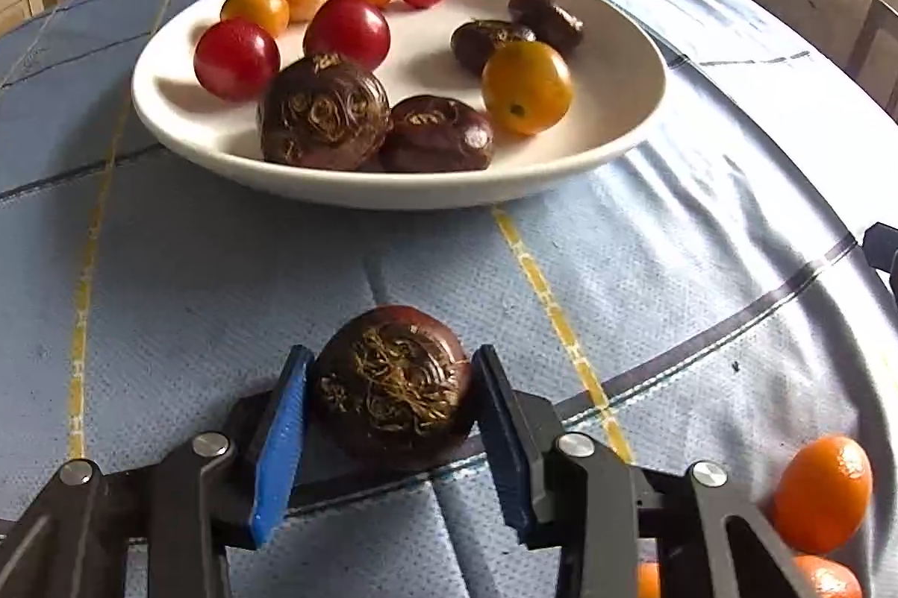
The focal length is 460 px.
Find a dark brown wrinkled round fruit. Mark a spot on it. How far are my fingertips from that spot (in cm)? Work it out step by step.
Where the fingertips would meet: pixel (390, 365), depth: about 13.1 cm
Dark brown wrinkled round fruit: pixel (395, 386), depth: about 9.9 cm
Ahead = object depth - fingertip depth = 9.9 - 13.1 = -3.2 cm
Right of the fingertips: about 0.1 cm
Down from the fingertips: about -0.3 cm
Distance = sqrt(ahead^2 + right^2 + down^2) = sqrt((-3.2)^2 + 0.1^2 + (-0.3)^2) = 3.2 cm
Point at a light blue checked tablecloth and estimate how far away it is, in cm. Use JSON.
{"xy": [25, 315], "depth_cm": 13.7}
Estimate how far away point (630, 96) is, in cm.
17.9
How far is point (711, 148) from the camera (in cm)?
19.3
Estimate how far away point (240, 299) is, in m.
0.143
